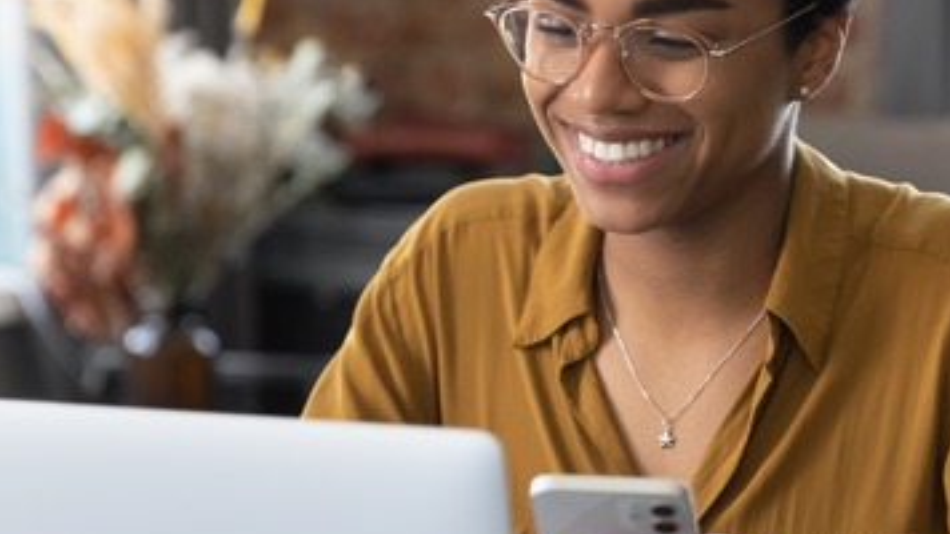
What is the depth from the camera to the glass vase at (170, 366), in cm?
410.5
